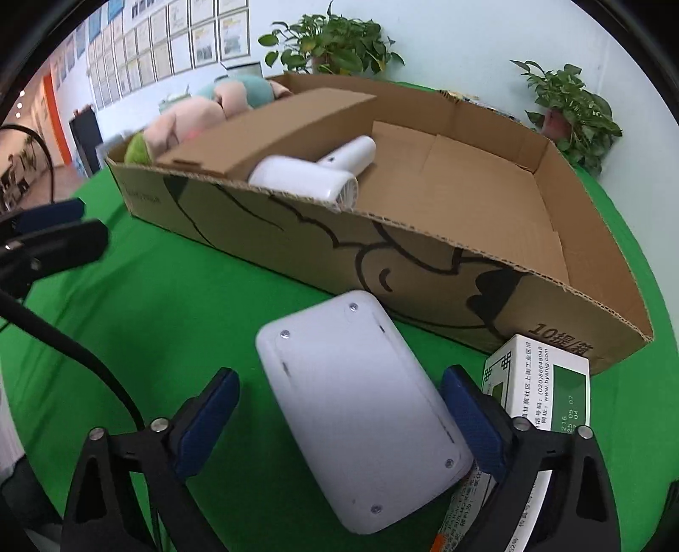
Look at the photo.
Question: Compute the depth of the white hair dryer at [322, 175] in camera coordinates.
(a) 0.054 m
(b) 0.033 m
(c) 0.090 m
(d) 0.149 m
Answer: d

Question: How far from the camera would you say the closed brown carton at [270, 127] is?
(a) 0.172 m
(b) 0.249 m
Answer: a

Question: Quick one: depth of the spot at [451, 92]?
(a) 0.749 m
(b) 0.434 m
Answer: a

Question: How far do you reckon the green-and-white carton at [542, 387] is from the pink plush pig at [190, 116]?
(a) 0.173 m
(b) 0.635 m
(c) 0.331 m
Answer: c

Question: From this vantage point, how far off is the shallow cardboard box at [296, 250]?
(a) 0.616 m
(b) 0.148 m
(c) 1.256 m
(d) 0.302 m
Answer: b

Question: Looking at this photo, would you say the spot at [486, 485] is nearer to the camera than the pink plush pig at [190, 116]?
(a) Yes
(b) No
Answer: a

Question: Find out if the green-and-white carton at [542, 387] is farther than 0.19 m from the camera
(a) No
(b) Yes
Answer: a

